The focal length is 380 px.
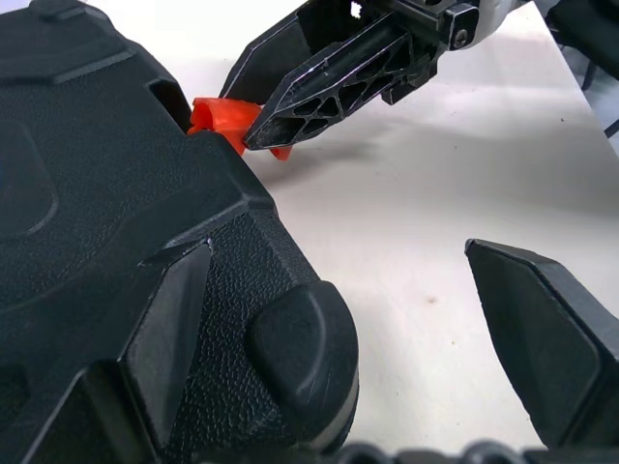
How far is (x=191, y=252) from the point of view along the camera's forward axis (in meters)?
0.09

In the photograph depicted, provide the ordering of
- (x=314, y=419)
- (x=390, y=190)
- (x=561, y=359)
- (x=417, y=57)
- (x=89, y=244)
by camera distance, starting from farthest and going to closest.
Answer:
1. (x=390, y=190)
2. (x=417, y=57)
3. (x=89, y=244)
4. (x=314, y=419)
5. (x=561, y=359)

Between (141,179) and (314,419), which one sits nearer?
(314,419)

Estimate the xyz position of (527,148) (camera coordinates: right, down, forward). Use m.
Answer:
(0.123, -0.048, 0.214)

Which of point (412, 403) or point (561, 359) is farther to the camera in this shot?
point (412, 403)

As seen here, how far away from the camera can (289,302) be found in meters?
0.10

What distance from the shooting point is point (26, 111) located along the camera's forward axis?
0.473 ft

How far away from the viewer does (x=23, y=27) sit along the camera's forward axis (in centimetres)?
17.4

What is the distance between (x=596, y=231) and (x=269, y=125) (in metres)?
0.16

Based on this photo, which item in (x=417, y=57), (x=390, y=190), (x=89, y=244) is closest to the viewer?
(x=89, y=244)

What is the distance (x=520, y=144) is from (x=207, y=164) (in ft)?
0.59

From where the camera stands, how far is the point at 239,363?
9.2 cm

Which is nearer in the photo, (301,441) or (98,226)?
(301,441)

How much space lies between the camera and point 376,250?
174 mm

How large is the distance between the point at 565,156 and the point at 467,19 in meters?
0.12

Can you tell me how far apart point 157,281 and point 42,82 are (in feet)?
0.44

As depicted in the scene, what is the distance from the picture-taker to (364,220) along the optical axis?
18.3 centimetres

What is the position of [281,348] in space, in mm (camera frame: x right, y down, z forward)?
(-7, 28, 93)

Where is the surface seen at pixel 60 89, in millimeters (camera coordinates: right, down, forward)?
(-100, -58, 152)

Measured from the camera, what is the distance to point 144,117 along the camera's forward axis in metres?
0.14

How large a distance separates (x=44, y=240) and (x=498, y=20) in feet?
0.58

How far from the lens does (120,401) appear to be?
6.1 centimetres
